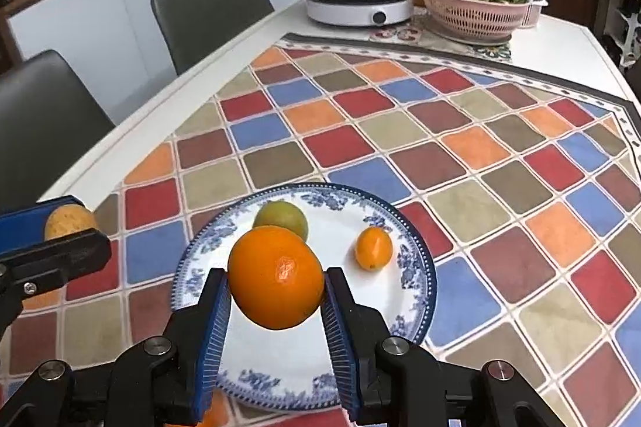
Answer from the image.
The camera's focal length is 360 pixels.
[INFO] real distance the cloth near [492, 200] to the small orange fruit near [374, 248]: 0.16 m
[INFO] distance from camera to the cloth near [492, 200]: 0.32 m
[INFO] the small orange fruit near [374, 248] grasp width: 0.03 m
